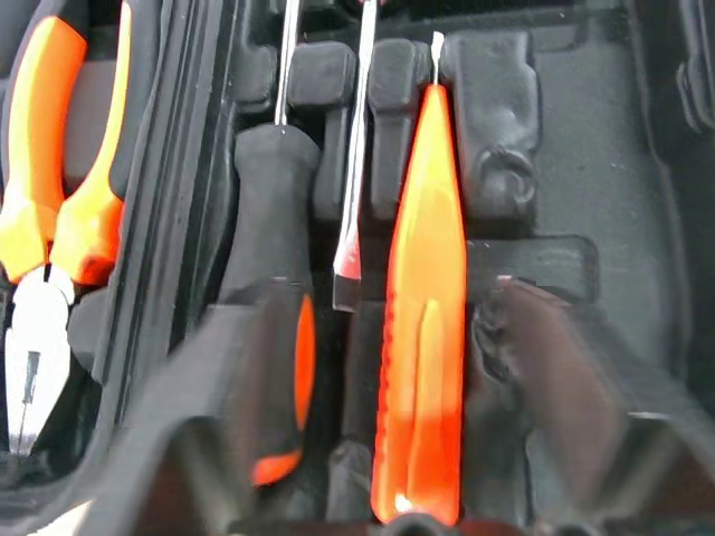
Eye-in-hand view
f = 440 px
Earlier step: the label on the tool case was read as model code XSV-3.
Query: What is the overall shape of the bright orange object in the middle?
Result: Long and narrow, tapering at one end
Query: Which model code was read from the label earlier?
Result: The model code read earlier was XSV-3.
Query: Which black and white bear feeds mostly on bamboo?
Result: The giant panda feeds mostly on bamboo.
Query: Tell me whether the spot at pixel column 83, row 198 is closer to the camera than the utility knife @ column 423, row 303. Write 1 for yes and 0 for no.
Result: 0
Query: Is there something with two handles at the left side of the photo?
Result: Yes, there is something with two handles on the left.
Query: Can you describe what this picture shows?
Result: A black molded case holds orange and black hand tools, including pliers and a screwdriver, with blurry gripper fingers in the foreground.
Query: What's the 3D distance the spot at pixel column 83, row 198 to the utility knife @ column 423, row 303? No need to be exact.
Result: 10 cm
